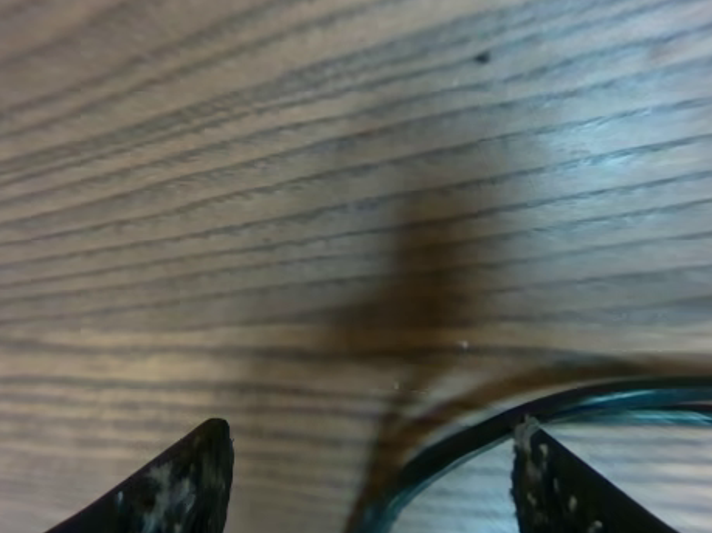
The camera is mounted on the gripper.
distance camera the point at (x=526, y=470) Looks like 8.7 centimeters.
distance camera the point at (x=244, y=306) Looks like 12.8 centimeters.
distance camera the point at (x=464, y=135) Looks like 11.1 centimeters.
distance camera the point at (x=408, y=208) Looks like 11.6 centimeters.
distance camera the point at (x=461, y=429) Looks like 11.9 centimeters.
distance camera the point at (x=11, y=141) Looks like 13.7 centimeters.
